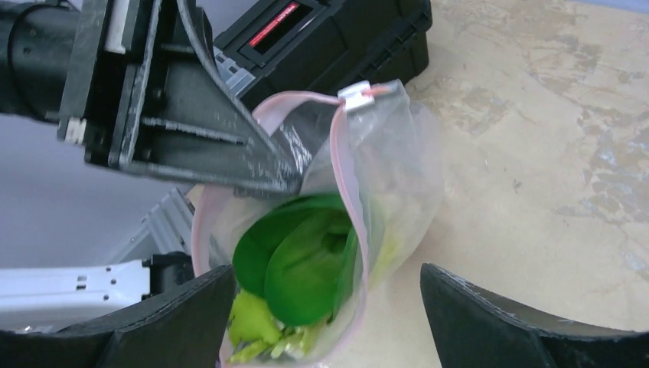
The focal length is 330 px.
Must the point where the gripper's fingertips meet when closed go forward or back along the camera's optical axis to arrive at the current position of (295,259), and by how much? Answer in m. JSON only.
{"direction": "forward", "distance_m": 0.067}

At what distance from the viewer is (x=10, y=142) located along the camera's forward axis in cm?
48.8

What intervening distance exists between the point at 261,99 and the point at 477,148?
316 mm

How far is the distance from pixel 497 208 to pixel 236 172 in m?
0.380

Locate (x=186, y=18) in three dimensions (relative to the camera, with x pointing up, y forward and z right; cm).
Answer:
(8.3, 16.0, -7.0)

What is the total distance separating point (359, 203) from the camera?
0.555 feet

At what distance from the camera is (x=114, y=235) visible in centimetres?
67.1

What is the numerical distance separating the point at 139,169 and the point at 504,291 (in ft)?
1.307

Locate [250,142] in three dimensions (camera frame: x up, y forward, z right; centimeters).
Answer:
(2.3, 17.0, -4.1)

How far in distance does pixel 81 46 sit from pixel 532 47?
606 millimetres

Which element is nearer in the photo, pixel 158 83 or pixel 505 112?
pixel 158 83

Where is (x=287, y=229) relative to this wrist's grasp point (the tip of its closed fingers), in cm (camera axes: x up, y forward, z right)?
(1.0, 6.1, -2.4)

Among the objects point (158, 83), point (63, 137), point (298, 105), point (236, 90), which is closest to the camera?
point (63, 137)

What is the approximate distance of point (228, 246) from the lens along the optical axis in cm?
19.8

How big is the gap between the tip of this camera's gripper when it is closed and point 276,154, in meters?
0.065

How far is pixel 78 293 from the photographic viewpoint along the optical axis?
34.9cm

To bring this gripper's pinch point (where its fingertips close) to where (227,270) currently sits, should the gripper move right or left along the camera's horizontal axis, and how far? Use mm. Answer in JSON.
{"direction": "left", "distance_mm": 39}

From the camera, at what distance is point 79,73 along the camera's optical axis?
0.139 meters

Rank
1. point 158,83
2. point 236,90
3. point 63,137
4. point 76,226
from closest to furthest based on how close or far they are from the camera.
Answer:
point 63,137 < point 158,83 < point 236,90 < point 76,226

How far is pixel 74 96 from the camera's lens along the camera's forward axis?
0.137m

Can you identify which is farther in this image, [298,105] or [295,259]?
[295,259]

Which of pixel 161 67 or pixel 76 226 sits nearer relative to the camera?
pixel 161 67

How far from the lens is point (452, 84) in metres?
0.556

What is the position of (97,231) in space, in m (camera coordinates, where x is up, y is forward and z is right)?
(-0.085, 0.643, -0.455)

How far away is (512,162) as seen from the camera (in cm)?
45.6

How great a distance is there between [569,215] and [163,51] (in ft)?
1.481

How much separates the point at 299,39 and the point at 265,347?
1.174 ft
